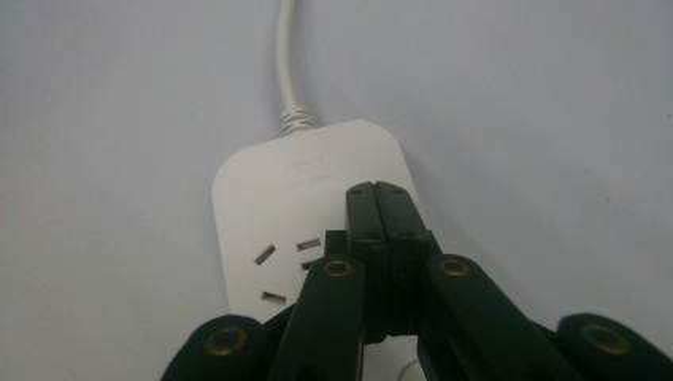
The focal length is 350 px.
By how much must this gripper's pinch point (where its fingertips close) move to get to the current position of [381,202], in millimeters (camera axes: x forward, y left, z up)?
(-20, -3, 5)

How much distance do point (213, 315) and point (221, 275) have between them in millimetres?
16

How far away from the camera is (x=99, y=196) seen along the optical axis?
0.156 m

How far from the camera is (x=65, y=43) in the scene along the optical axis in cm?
18.4

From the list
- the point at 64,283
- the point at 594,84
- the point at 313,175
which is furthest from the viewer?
the point at 594,84

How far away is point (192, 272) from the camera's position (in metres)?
0.145

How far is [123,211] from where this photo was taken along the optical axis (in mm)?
154

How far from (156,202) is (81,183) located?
38mm

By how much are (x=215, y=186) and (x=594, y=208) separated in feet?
0.523

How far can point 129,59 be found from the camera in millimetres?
180

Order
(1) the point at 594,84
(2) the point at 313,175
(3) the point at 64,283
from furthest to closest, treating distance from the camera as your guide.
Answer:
(1) the point at 594,84 → (3) the point at 64,283 → (2) the point at 313,175

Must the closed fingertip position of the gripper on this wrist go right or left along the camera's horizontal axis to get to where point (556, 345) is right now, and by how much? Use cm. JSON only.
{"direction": "right", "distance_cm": 2.8}

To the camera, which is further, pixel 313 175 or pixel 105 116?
pixel 105 116

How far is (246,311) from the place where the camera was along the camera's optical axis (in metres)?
0.110

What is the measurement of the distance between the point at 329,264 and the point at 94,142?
152 millimetres

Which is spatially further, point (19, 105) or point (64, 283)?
point (19, 105)

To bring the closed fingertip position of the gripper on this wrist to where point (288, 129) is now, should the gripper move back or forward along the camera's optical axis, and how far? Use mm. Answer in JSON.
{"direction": "forward", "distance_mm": 28}

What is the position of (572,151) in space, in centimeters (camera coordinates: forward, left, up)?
(15.8, -11.0, 1.9)

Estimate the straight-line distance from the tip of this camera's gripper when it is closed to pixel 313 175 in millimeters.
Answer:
25

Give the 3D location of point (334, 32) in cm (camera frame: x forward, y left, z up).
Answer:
(18.2, 0.1, 8.4)

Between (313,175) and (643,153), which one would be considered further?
(643,153)

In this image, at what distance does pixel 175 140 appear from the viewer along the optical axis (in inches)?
6.47

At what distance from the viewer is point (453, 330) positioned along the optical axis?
0.059 m

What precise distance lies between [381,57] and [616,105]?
0.116m

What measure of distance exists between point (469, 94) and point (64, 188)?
0.645ft

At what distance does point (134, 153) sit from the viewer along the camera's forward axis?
163mm

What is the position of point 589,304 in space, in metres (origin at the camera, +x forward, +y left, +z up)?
(0.138, -0.103, -0.045)
